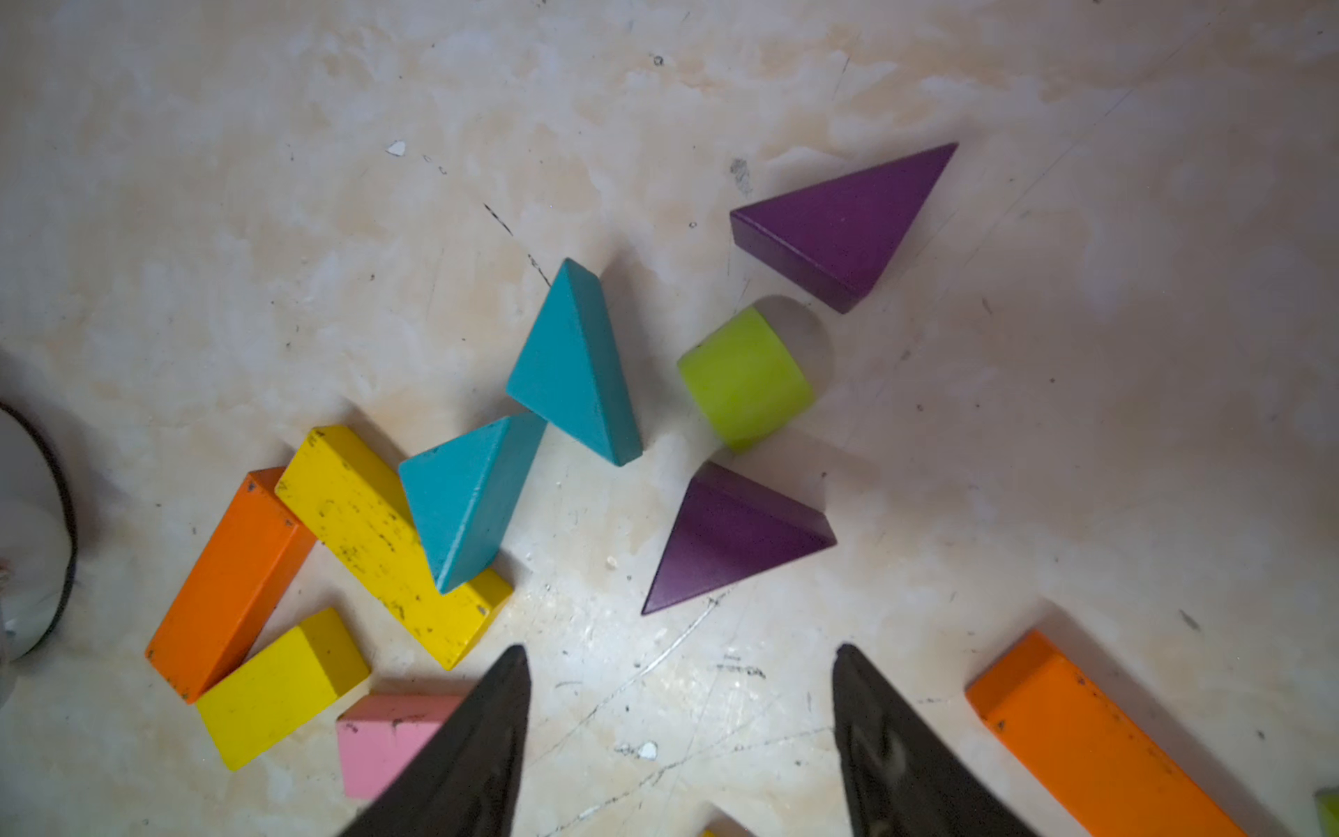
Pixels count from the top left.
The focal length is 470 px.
**If your eyes travel down the frame, which of the lime-green block @ column 741, row 373 or the shorter pink bar is the final one they meet?
(a) the lime-green block (b) the shorter pink bar**
b

**If the photo were rotated 90 degrees clockwise, which would be further right: the shorter pink bar or the purple triangle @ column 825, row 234?
(a) the shorter pink bar (b) the purple triangle**
b

**Putting the shorter pink bar and the purple triangle in a lunchbox without changing their sideways order in the image, on which side does the shorter pink bar end up: right or left?
(a) right (b) left**
b

**Which way does the shorter pink bar travel if it's shoved outward, away from the photo's middle, right or left?
(a) right (b) left**
b

